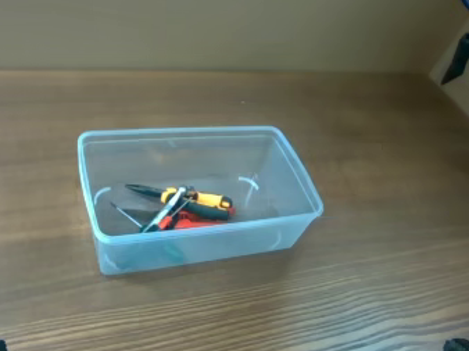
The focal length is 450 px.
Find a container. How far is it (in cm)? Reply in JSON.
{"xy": [237, 163], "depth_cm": 74.2}
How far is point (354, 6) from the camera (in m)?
0.941
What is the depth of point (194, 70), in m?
0.940
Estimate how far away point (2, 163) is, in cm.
66.3
